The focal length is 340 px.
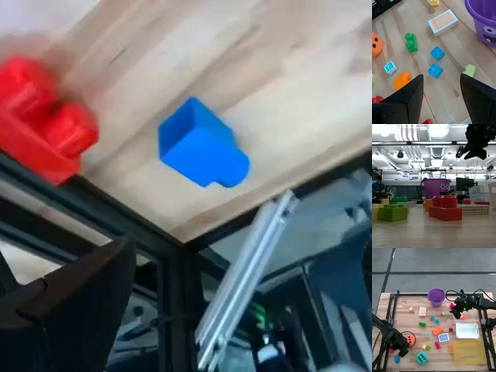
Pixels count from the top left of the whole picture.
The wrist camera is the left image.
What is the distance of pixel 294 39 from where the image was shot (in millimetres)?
180

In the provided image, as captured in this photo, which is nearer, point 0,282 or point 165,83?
point 0,282

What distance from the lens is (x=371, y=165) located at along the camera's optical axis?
25.4 centimetres

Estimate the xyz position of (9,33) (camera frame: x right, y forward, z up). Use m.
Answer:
(-0.085, 0.172, 0.074)

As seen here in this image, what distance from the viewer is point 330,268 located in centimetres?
103.3

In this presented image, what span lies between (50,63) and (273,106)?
13.1cm

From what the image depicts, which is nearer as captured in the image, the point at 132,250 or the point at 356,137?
the point at 132,250

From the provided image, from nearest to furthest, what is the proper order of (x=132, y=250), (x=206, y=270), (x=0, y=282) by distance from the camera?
1. (x=132, y=250)
2. (x=0, y=282)
3. (x=206, y=270)

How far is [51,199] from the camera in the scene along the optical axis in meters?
0.229

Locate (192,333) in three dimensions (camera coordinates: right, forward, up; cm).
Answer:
(0.5, 25.3, -11.2)

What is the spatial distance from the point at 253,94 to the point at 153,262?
170 millimetres

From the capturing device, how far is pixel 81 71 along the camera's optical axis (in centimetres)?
18.8

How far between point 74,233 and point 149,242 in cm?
6.1

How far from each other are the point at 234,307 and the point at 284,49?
0.609 ft

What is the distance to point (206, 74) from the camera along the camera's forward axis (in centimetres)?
19.2

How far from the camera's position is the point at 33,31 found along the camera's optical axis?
172mm

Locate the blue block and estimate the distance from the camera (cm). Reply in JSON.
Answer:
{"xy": [201, 158], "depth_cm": 19.8}

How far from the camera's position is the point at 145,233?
27.8 centimetres
